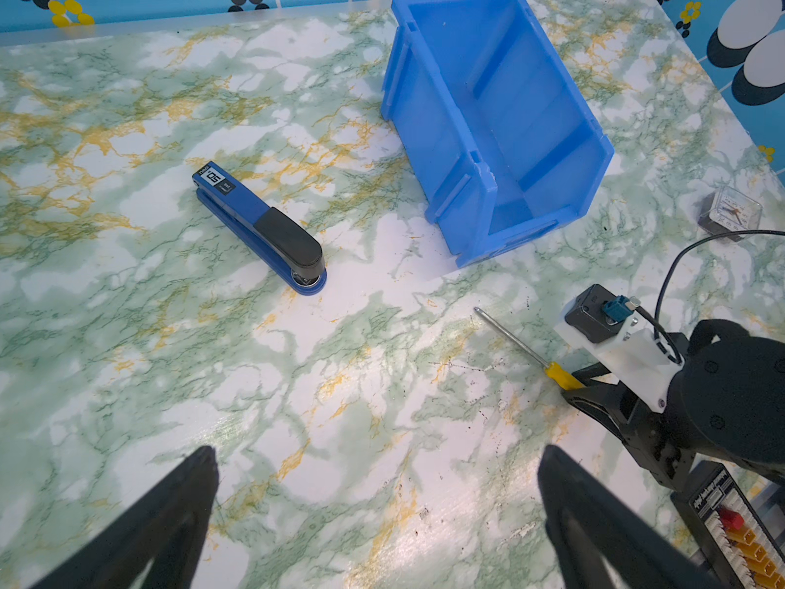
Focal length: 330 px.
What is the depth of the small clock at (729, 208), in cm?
45.5
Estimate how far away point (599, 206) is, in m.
0.441
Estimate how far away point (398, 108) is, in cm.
37.9
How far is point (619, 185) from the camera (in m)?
0.461
